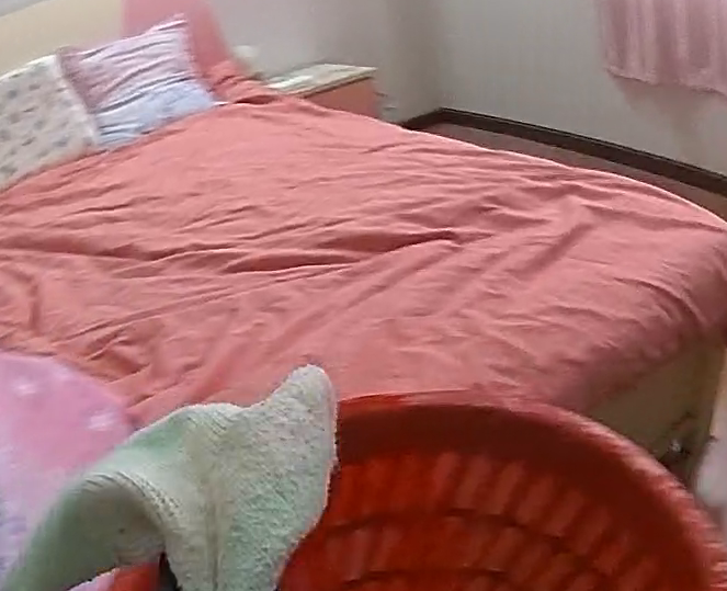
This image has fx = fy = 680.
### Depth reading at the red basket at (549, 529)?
Its depth is about 0.34 meters.

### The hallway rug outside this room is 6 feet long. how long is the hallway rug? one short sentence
The hallway rug is 6 feet long.

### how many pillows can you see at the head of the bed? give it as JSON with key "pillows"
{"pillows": 2}

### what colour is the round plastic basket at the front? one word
Red

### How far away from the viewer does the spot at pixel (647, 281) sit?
It's about 0.88 meters away.

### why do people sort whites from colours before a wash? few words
To stop dye from bleeding

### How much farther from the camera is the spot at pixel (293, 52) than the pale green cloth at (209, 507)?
That's about 2.55 meters.

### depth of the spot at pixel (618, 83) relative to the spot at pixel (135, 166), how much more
Just about 0.61 meters.

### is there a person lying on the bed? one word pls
No

